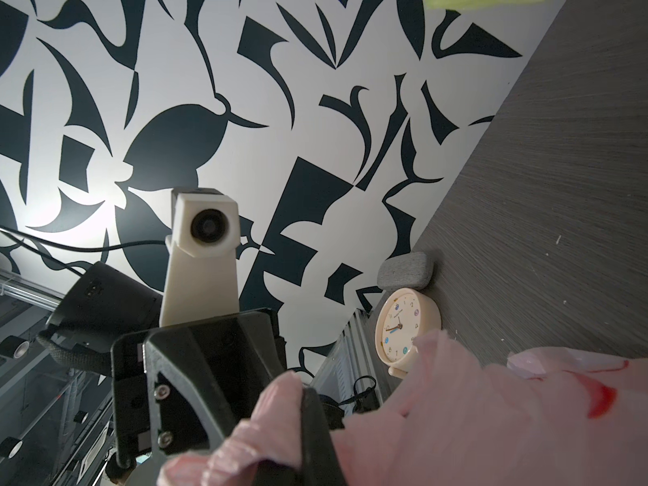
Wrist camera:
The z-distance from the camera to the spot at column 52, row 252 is 59 centimetres.
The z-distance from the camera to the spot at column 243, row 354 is 16 centimetres.
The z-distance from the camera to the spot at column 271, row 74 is 51 centimetres.
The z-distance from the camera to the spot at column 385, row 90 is 53 centimetres.
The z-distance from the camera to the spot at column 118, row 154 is 53 centimetres.
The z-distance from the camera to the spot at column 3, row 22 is 44 centimetres.
